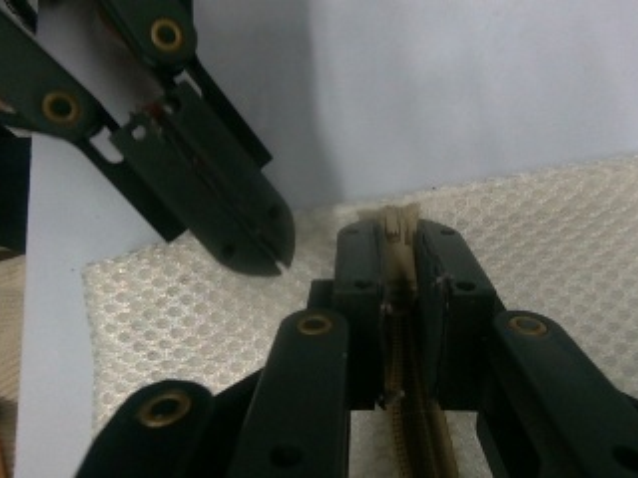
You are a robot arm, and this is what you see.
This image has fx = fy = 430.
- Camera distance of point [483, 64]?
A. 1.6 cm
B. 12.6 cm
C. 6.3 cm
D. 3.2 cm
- B
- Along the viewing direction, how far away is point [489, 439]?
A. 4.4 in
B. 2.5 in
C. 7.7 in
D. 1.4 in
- B
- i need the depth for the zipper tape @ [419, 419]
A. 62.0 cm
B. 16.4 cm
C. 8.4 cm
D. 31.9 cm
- C
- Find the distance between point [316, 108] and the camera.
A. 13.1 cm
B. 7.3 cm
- A
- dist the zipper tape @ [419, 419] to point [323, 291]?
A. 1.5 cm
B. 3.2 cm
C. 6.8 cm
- B
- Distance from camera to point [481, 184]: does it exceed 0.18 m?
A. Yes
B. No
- B
